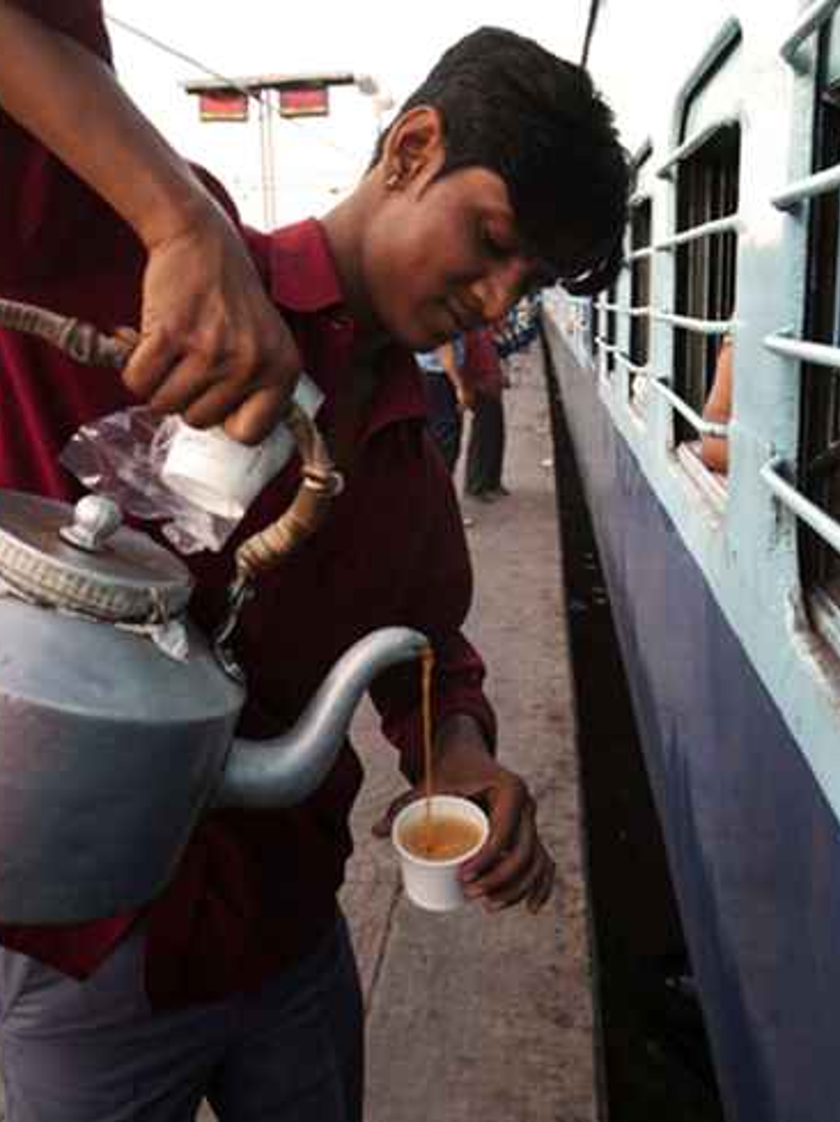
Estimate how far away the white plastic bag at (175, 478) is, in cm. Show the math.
Endpoints: (309, 378), (178, 553)
Real span: about 20.9 cm
Apparent span = sqrt((309 - 178)^2 + (553 - 378)^2) = 219 px
Focal length: about 1080 px
Distance = focal length * real span / apparent span = 1080 * 20.9 / 219 = 103.1 cm
